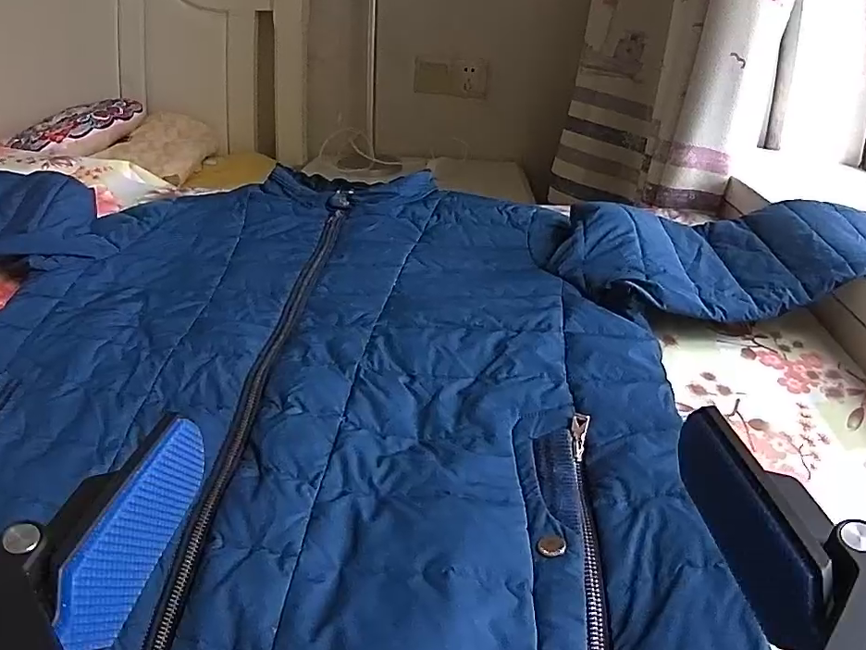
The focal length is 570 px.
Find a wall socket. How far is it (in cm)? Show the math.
Location: (436, 77)
Edge pixels: (414, 77), (488, 79)
Apparent size = √((488 − 414)² + (79 − 77)²) = 74 px
Actual size ≈ 17.7 cm
Distance from the camera = focal length × actual size ÷ apparent size = 570 × 17.7 ÷ 74 = 136.3 cm
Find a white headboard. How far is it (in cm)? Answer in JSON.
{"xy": [66, 9], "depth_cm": 117.6}
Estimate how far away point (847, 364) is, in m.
0.401
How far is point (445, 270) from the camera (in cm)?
48.8
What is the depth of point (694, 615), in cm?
19.8
